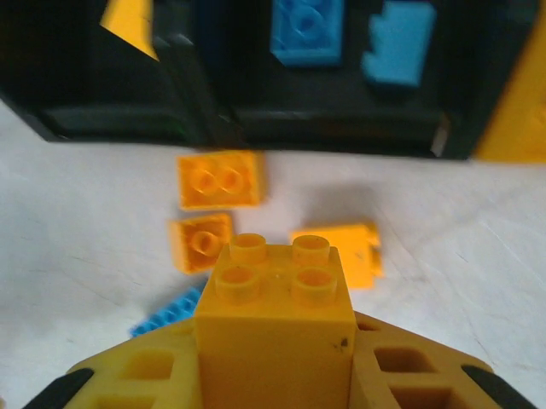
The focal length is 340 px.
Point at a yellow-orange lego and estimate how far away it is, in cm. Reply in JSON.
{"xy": [226, 179], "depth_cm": 19.0}
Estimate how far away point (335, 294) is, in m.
0.069
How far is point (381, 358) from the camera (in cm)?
7.0
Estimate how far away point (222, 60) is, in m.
0.154
